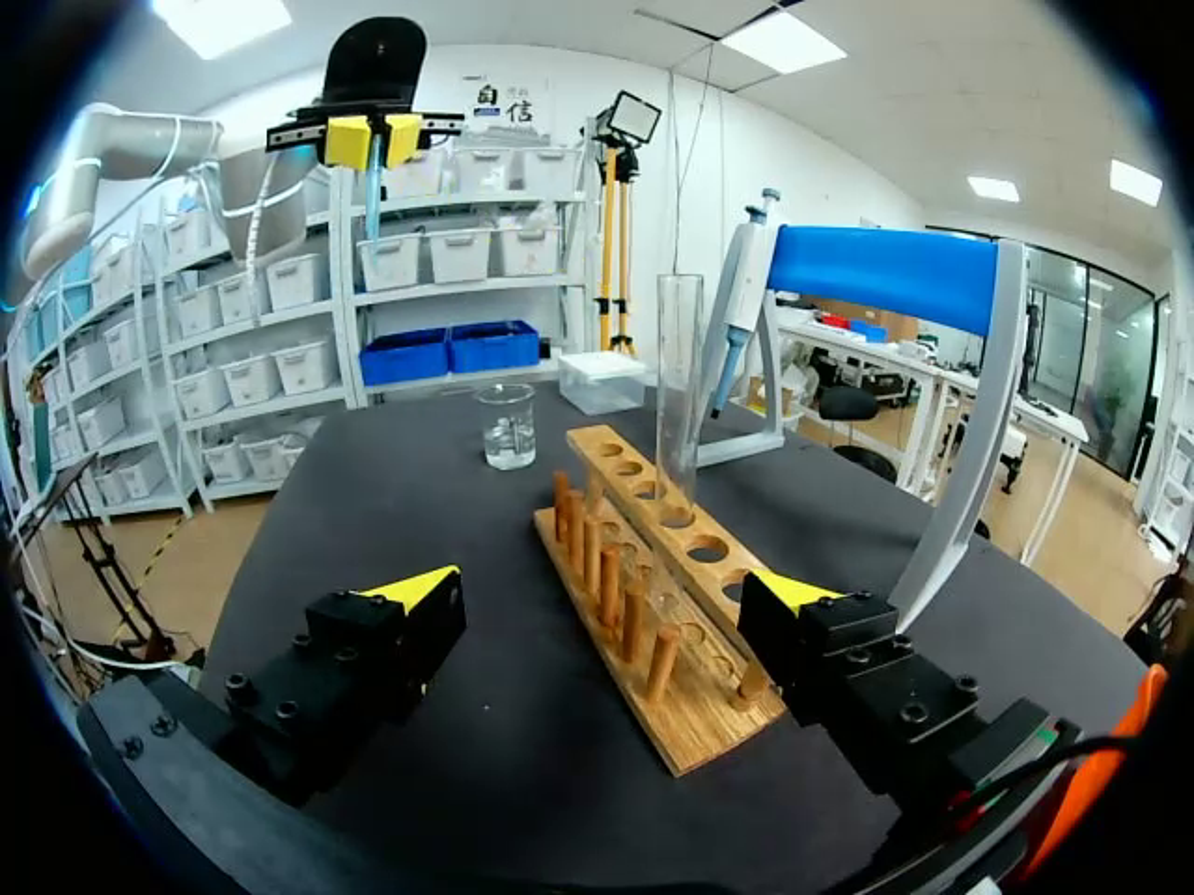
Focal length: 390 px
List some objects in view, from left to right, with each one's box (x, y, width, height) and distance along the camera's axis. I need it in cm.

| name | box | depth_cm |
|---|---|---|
| white plastic bin | [267, 254, 63, 57] | 128.1 |
| white plastic bin | [272, 339, 64, 56] | 145.8 |
| white plastic bin | [358, 233, 64, 58] | 139.5 |
| blue plastic bin | [360, 328, 90, 58] | 158.4 |
| white plastic bin | [427, 227, 66, 56] | 148.0 |
| blue plastic bin | [450, 321, 89, 52] | 169.5 |
| white plastic bin | [453, 147, 58, 47] | 144.5 |
| glass beaker | [476, 384, 59, 86] | 40.1 |
| white plastic bin | [498, 226, 62, 50] | 160.2 |
| white plastic bin | [521, 147, 59, 53] | 153.8 |
| wooden test tube rack | [534, 427, 251, 349] | 14.8 |

